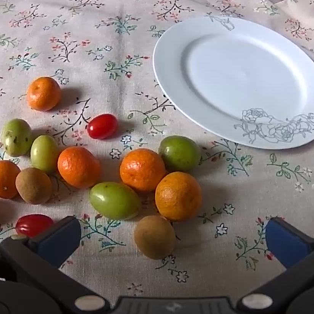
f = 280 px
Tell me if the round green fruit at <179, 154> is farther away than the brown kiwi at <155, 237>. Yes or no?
Yes
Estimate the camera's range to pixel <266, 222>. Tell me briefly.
About 0.213m.
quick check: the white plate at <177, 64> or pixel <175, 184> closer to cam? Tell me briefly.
pixel <175, 184>
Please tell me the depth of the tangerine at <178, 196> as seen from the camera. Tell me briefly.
0.188m, roughly.
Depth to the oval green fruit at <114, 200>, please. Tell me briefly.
0.191m.
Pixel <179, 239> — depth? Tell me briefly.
Estimated at 0.201m.
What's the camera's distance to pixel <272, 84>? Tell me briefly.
Approximately 0.295m.
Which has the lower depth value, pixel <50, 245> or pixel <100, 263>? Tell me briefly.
It's pixel <50, 245>.
